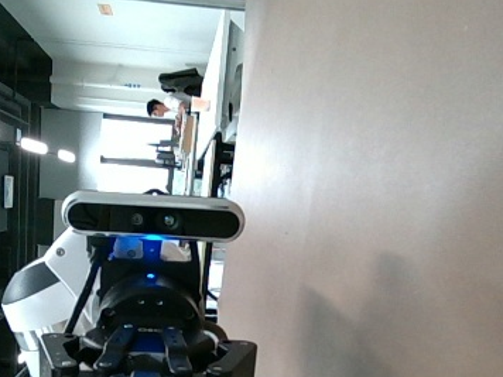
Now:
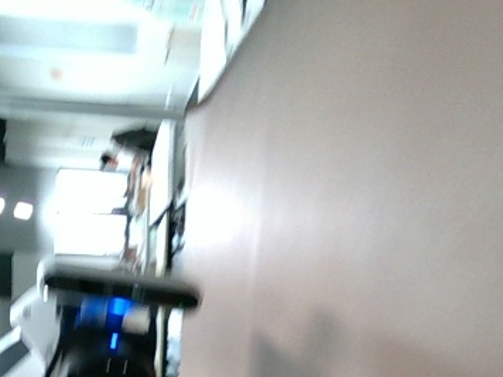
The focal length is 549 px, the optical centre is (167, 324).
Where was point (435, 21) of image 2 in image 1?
out of view
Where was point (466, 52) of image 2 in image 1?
out of view
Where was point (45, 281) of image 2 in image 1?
moved
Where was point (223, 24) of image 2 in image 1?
out of view
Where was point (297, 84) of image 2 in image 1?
out of view
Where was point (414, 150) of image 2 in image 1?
out of view
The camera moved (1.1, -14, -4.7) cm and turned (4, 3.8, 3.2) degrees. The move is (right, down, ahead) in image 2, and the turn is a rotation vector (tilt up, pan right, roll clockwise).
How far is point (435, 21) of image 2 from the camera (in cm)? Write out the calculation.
Same point in image 1: out of view, so can't triangulate
Depth by eye ≈ 26.4 cm
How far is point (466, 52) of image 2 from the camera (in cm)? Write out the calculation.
Same point in image 1: out of view, so can't triangulate
Depth by eye ≈ 23.9 cm
